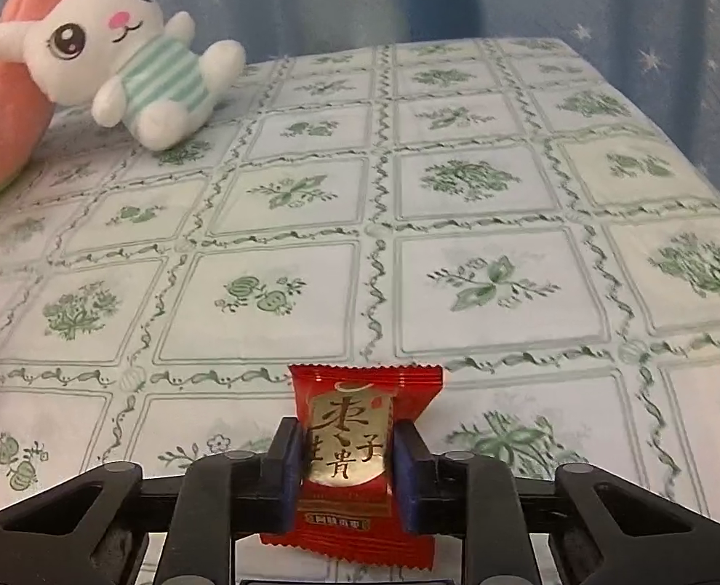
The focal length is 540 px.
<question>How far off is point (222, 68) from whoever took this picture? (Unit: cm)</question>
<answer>37.8</answer>
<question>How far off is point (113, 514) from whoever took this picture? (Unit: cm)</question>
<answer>6.9</answer>
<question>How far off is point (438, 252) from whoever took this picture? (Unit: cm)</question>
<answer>24.4</answer>
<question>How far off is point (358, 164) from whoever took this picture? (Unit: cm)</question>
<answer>31.6</answer>
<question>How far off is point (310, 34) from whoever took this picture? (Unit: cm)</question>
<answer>53.9</answer>
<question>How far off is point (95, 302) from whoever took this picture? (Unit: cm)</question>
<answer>25.3</answer>
